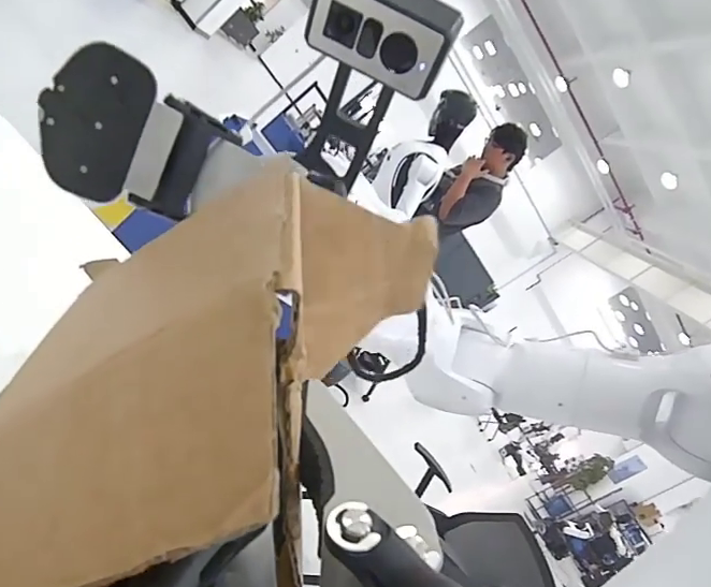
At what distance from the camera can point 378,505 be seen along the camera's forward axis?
0.091 meters

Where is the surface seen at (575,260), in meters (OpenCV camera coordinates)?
(2.846, -0.410, 7.192)

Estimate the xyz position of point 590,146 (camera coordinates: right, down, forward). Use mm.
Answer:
(2945, -1826, 7204)

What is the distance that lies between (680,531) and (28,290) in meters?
0.635

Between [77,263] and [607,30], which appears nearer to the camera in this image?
[77,263]

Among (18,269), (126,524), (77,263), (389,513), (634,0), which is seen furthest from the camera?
(634,0)

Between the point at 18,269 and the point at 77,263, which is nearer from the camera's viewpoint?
the point at 18,269

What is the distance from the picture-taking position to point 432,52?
10.08 inches

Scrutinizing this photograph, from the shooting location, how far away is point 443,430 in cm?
532.4

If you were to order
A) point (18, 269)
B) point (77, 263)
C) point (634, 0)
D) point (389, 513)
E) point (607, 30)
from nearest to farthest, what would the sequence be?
point (389, 513)
point (18, 269)
point (77, 263)
point (634, 0)
point (607, 30)

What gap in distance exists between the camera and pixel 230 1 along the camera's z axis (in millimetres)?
6203

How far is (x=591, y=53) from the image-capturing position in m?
6.526

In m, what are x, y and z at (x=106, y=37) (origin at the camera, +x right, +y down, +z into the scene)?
(-1.837, -1.906, 3.937)

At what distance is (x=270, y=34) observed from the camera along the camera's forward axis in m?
7.070

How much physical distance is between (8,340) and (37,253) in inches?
5.95

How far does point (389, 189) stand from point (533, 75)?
5.541m

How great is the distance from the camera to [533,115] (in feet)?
23.979

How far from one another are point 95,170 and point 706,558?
448 mm

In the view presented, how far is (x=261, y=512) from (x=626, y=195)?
7989mm

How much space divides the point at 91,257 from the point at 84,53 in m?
0.518

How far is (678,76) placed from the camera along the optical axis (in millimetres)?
5520

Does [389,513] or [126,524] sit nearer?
[126,524]

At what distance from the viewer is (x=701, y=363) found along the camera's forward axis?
510mm
